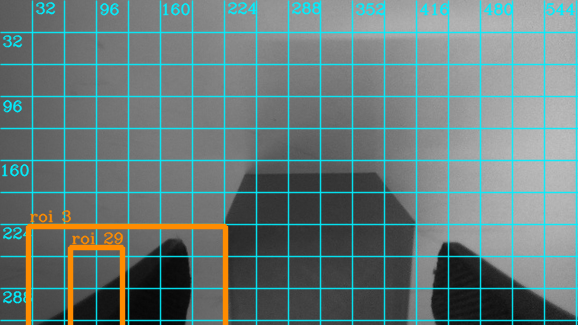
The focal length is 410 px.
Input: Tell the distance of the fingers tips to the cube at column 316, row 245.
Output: 2.0 centimetres.
